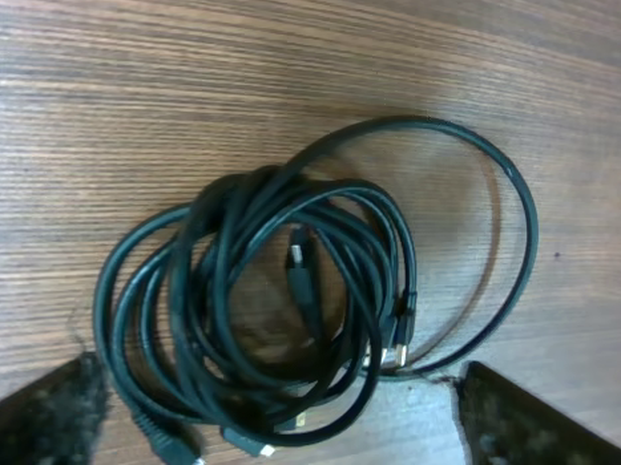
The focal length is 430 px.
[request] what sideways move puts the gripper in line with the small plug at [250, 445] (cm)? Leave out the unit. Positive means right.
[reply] -1.6
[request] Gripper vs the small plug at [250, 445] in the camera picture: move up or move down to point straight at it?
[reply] down
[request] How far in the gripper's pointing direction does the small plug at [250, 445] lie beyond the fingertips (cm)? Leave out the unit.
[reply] 5.7
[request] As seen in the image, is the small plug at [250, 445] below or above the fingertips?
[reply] below
